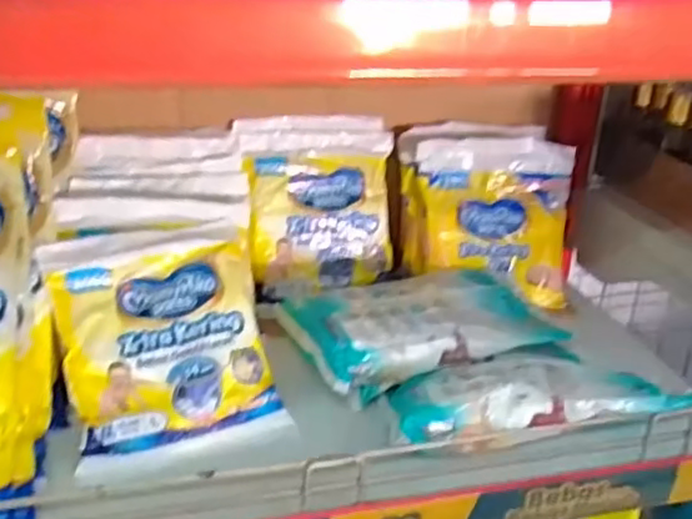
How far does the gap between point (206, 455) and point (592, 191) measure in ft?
1.572

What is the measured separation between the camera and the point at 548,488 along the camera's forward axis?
469mm

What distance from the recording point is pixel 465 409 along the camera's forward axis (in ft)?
1.485

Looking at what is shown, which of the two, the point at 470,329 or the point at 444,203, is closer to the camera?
the point at 470,329

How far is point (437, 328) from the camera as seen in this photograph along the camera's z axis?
0.531 meters

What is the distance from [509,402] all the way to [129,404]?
0.837ft

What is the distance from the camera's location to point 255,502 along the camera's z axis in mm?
425

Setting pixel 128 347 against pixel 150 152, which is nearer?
pixel 128 347

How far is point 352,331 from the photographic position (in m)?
0.517

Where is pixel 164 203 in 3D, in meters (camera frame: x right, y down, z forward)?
(-0.148, -0.045, 0.567)

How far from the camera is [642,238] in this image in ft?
2.123

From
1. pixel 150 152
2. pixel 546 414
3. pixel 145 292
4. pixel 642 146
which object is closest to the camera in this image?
pixel 546 414

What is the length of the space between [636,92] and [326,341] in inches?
16.27

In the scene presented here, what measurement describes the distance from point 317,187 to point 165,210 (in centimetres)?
15.7

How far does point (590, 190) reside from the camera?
734 millimetres

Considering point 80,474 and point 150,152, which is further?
point 150,152

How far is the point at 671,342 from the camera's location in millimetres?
896

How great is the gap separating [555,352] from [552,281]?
10.2 cm

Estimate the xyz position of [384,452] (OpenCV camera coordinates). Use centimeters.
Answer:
(2.4, 12.2, 44.1)

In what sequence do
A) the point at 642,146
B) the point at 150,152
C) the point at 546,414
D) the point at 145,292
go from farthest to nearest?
the point at 642,146, the point at 150,152, the point at 145,292, the point at 546,414

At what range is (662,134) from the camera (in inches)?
26.03

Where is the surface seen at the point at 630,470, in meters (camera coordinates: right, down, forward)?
(0.195, 0.145, 0.479)

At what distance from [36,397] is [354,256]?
31.5 cm
